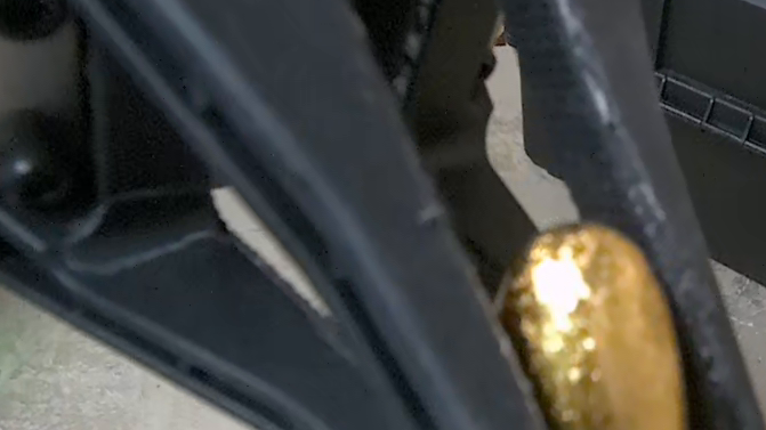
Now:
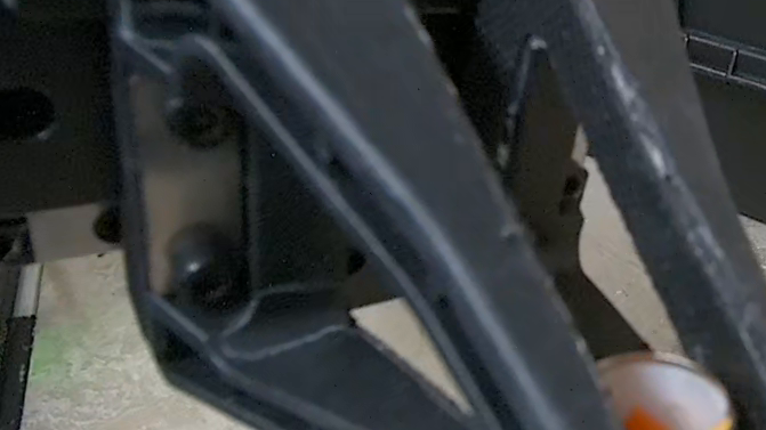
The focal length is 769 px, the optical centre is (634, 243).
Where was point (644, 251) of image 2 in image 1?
moved
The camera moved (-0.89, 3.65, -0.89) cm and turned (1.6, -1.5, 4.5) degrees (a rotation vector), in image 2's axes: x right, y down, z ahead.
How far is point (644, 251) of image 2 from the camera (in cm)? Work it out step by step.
Match in image 1: it moved, so can't triangulate
Depth ≈ 8.8 cm
